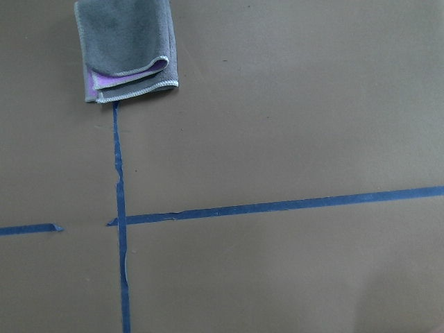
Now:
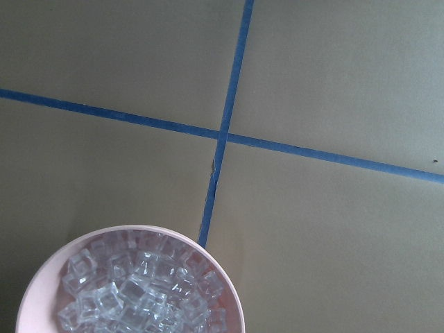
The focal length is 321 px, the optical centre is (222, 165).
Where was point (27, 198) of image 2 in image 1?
[300, 311]
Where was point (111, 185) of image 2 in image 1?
[384, 274]
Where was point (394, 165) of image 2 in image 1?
out of view
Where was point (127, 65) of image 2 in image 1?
[359, 145]
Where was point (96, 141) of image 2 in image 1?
[352, 230]
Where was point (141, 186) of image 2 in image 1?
[418, 266]
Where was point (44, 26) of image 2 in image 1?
[266, 133]
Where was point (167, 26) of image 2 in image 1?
[385, 95]
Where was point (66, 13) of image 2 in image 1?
[282, 115]
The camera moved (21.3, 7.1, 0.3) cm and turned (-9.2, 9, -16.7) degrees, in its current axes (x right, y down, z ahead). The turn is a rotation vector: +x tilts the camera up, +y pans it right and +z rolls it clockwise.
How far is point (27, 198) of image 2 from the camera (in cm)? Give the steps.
Same point in image 1: (300, 311)
Lens distortion: small
Without the rotation = (300, 311) rotated by (9.2, -9, 16.7) degrees = (211, 259)
Disparity in x = 211 - 27 = 184 px
Pixels from centre = 211 - 222 = -11 px
Depth = (focal length * move right - pixels from centre * move ahead) / disparity = (321 * 21.3 - (-11) * 0.3) / 184 = (6837.3 - (-3.3)) / 184 = 6840.6 / 184 = 37.2 cm
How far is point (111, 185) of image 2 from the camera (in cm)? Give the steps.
Same point in image 1: (384, 274)
Lens distortion: small
Without the rotation = (384, 274) rotated by (9.2, -9, 16.7) degrees = (293, 246)
Disparity in x = 293 - 111 = 182 px
Pixels from centre = 293 - 222 = 71 px
Depth = (focal length * move right - pixels from centre * move ahead) / disparity = (321 * 21.3 - 71 * 0.3) / 182 = (6837.3 - 21.3) / 182 = 6816 / 182 = 37.5 cm
